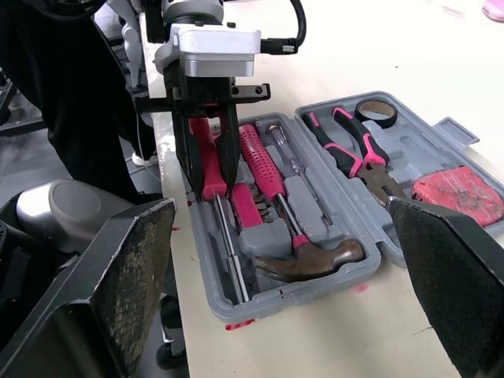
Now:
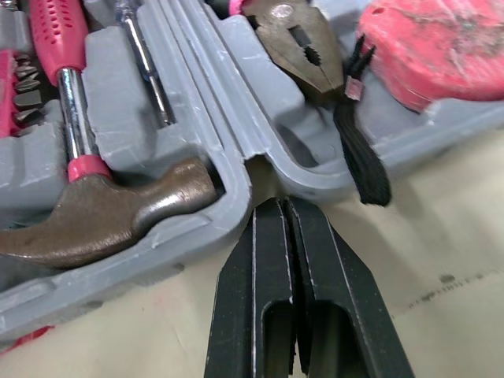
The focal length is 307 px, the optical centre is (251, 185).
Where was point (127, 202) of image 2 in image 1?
[327, 255]
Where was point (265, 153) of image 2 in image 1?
[383, 241]
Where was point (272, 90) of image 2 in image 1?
[380, 214]
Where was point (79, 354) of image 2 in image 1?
[301, 322]
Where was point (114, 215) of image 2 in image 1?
[323, 260]
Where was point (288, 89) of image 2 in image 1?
[387, 215]
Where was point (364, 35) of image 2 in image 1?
[416, 193]
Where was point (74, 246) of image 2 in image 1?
[311, 270]
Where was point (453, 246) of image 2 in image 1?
hidden
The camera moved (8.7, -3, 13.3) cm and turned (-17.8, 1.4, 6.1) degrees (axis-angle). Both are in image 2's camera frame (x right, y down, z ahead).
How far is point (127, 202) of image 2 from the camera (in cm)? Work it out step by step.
Same point in image 1: (327, 255)
Lens distortion: small
With the camera's turn undone = (327, 255) rotated by (17.8, -1.4, -6.1) degrees = (320, 151)
Disparity in x = 320 - 127 = 193 px
Pixels from centre = 320 - 251 = 69 px
Depth = (focal length × move right - pixels from centre × move ahead) / disparity = (307 × 8.7 - 69 × 13.3) / 193 = (2670.9 - 917.7) / 193 = 1753.2 / 193 = 9.1 cm
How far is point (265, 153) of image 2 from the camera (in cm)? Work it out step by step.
Same point in image 1: (383, 241)
Lens distortion: small
With the camera's turn undone = (383, 241) rotated by (17.8, -1.4, -6.1) degrees = (374, 131)
Disparity in x = 374 - 265 = 109 px
Pixels from centre = 374 - 251 = 123 px
Depth = (focal length × move right - pixels from centre × move ahead) / disparity = (307 × 8.7 - 123 × 13.3) / 109 = (2670.9 - 1635.9) / 109 = 1035 / 109 = 9.5 cm
